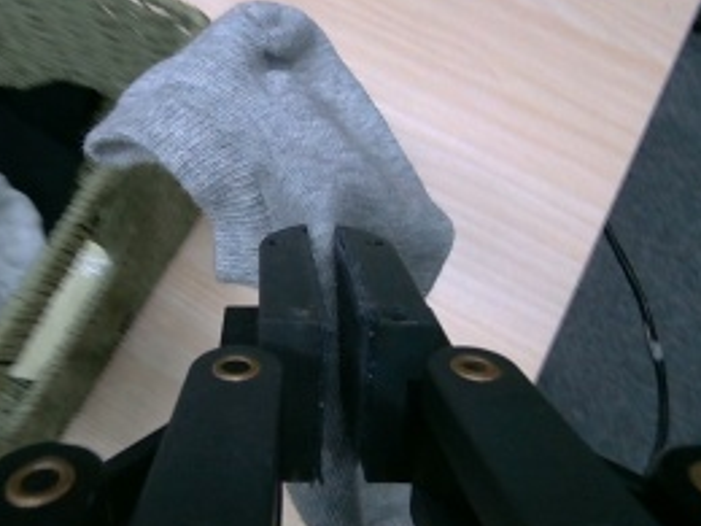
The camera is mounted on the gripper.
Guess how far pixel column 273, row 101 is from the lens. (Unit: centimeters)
13.0 centimeters

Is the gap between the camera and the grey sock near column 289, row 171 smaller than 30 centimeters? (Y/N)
Y

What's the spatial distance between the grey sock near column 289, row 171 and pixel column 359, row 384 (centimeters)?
5.9 centimeters

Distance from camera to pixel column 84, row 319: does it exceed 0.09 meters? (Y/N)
Y

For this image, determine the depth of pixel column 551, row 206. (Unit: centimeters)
33.3 centimeters

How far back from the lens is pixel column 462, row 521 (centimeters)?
6.9 centimeters

